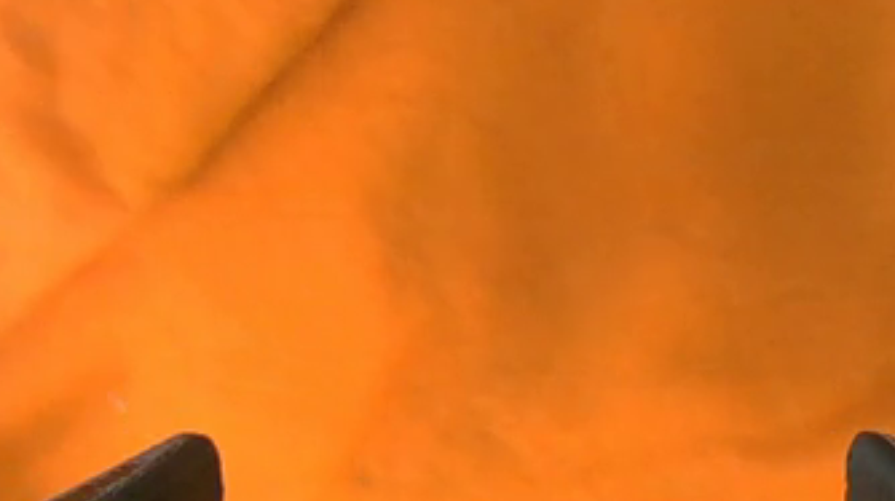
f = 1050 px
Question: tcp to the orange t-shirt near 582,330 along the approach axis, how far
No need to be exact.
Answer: 3 centimeters

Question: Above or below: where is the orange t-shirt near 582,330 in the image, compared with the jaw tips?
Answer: above

